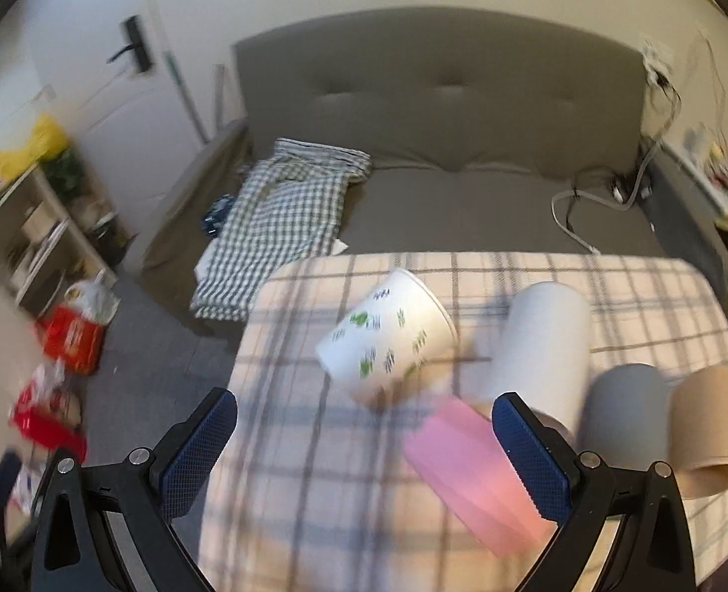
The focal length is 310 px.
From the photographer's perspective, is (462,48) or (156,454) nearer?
(156,454)

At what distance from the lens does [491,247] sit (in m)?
0.567

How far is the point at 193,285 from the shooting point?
65.3cm

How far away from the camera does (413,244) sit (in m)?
0.594

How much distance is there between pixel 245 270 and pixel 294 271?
323 millimetres

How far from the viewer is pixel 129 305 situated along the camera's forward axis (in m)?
1.092

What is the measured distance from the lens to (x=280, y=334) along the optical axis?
0.265 m

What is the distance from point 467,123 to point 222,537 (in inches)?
34.40

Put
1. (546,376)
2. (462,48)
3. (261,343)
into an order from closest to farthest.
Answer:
(546,376) < (261,343) < (462,48)

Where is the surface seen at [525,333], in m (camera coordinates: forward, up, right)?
(0.171, -0.023, 0.101)

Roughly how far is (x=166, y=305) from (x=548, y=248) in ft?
2.794

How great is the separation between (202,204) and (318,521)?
0.742 metres

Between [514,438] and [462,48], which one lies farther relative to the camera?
[462,48]

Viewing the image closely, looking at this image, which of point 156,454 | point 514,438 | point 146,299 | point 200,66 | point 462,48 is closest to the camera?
point 156,454

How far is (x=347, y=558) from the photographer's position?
0.148 m

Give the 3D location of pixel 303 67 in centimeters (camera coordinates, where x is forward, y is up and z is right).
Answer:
(62.3, 59.0, -15.5)

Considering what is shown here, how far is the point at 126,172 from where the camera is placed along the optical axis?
1065mm

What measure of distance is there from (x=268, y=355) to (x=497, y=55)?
2.582 ft

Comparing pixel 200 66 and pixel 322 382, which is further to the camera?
pixel 200 66

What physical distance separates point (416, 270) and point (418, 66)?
24.07 inches

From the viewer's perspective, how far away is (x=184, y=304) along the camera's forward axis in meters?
0.638

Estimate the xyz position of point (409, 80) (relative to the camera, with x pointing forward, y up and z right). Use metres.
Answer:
(0.611, 0.528, 0.110)

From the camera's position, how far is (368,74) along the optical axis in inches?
24.38
